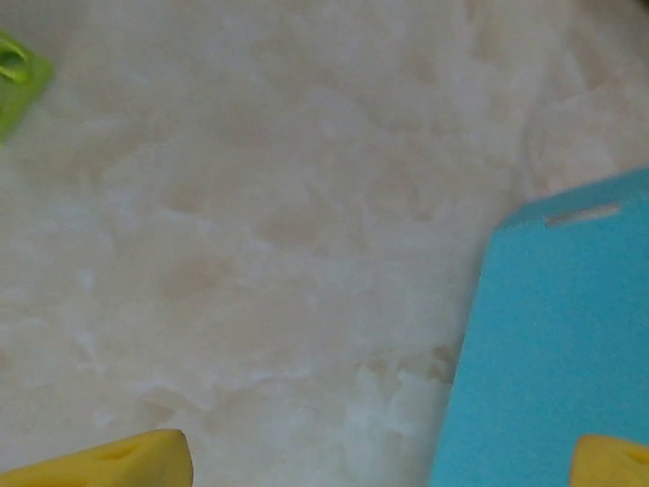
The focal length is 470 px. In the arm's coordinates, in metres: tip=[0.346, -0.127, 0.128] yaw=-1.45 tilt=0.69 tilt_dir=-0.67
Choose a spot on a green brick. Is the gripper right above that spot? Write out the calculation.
Green brick: at (25, 72)
Going straight down, the gripper lands at: (236, 370)
Gap right in the picture: about -0.071 m
Gap up in the picture: about 0.101 m
Picture right, in the arm's axes = (cos(yaw), sin(yaw)) = (cos(-1.45), sin(-1.45)) = (0.121, -0.993)
Picture up, in the arm's axes = (-sin(yaw), cos(yaw)) = (0.993, 0.121)
Move = gap right * picture right + gap up * picture up = -0.071 * (0.121, -0.993) + 0.101 * (0.993, 0.121) = (0.092, 0.083) m
Goal = tip + move = (0.346, -0.127) + (0.092, 0.083) = (0.438, -0.044) m
Distance to move = sqrt(0.092^2 + 0.083^2) = 0.124 m
Lined up (within 0.02 m)? 0.124 >= 0.02, so no
